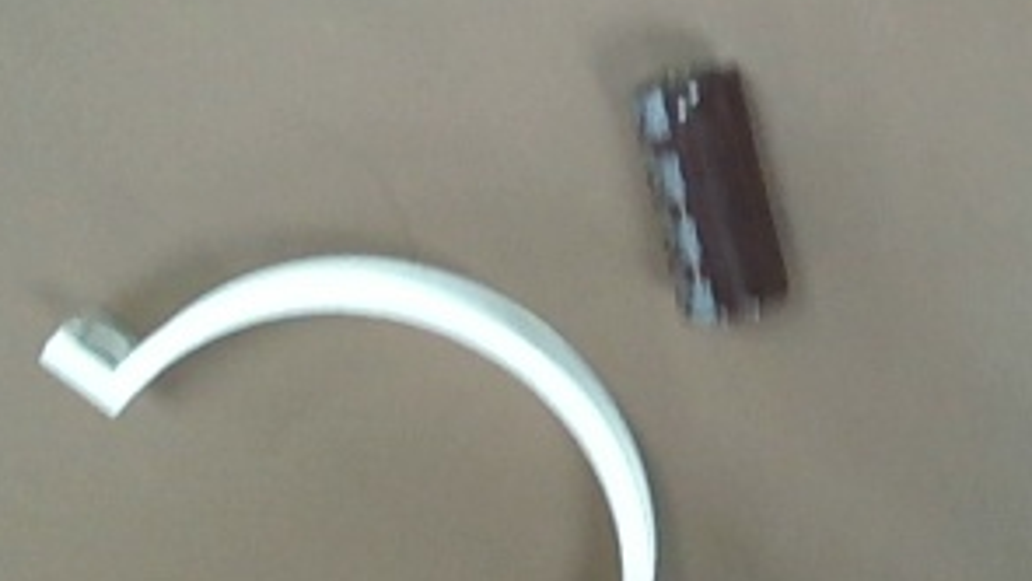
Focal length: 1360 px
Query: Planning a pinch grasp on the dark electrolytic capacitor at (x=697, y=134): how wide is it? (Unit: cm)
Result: I'd put it at 2.7 centimetres.
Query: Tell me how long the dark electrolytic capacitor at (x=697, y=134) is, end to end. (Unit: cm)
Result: Probably 6.4 centimetres.
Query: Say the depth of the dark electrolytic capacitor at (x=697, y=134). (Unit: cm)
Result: Somewhere near 33.3 centimetres.
